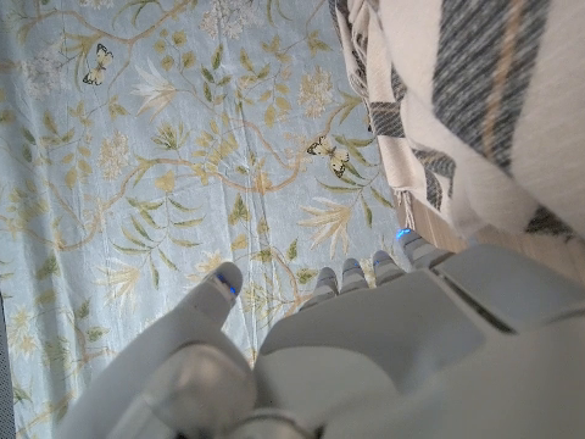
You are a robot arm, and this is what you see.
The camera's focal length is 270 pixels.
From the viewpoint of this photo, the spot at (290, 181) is 21 in away.
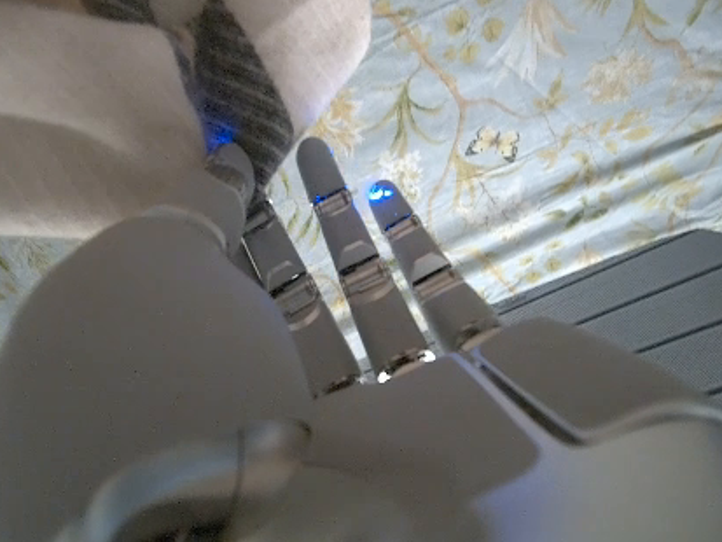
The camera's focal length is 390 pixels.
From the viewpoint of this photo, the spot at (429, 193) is 29 in away.
